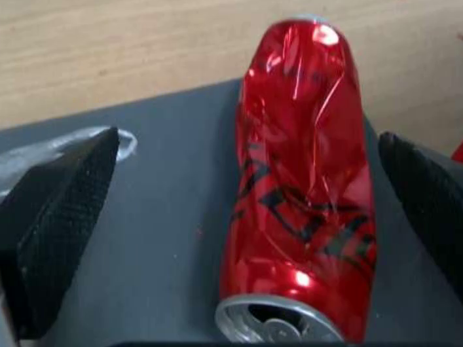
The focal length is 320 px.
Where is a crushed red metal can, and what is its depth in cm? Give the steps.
Position in the image: (302, 175)
Opposite edges: (295, 298), (321, 21)
Apparent size = sqrt((321 - 295)^2 + (298 - 21)^2) = 278 px
Actual size: about 12.1 cm
Distance from the camera = focal length * actual size / apparent size = 320 * 12.1 / 278 = 13.9 cm
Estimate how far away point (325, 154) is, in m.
0.15
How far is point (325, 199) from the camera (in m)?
0.14
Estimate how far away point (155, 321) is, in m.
0.15
